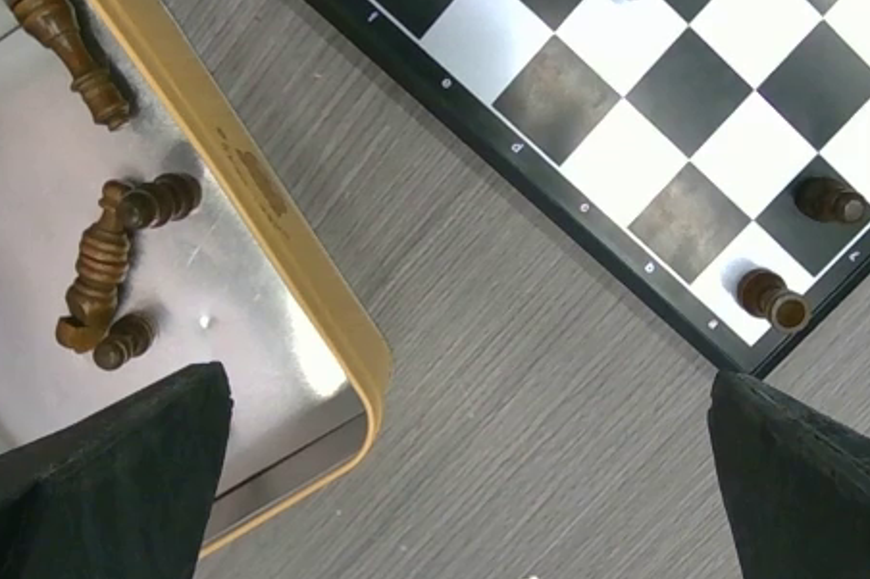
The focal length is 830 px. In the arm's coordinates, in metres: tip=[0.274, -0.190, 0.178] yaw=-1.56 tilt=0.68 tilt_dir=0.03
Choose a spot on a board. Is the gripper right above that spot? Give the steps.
Board: pixel (863, 37)
Going straight down, the gripper lands at: (476, 244)
Gap right in the picture ≈ 0.130 m
Gap up in the picture ≈ 0.073 m
Picture right, in the arm's axes = (cos(yaw), sin(yaw)) = (cos(-1.56), sin(-1.56)) = (0.011, -1.000)
Picture up, in the arm's axes = (-sin(yaw), cos(yaw)) = (1.000, 0.011)
Move = gap right * picture right + gap up * picture up = 0.130 * (0.011, -1.000) + 0.073 * (1.000, 0.011) = (0.074, -0.129) m
New position = tip + move = (0.274, -0.190) + (0.074, -0.129) = (0.348, -0.319) m
Length of the move = sqrt(0.074^2 + (-0.129)^2) = 0.149 m
Lined up (within 0.02 m)? 0.149 >= 0.02, so no
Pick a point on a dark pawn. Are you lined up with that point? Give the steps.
Dark pawn: pixel (830, 201)
Going straight down, the gripper lands at: (476, 244)
Gap right in the picture ≈ 0.116 m
Gap up in the picture ≈ 0.020 m
Picture right, in the arm's axes = (cos(yaw), sin(yaw)) = (cos(-1.56), sin(-1.56)) = (0.011, -1.000)
Picture up, in the arm's axes = (-sin(yaw), cos(yaw)) = (1.000, 0.011)
Move = gap right * picture right + gap up * picture up = 0.116 * (0.011, -1.000) + 0.020 * (1.000, 0.011) = (0.021, -0.116) m
New position = tip + move = (0.274, -0.190) + (0.021, -0.116) = (0.295, -0.306) m
Length of the move = sqrt(0.021^2 + (-0.116)^2) = 0.118 m
Lined up (within 0.02 m)? 0.118 >= 0.02, so no
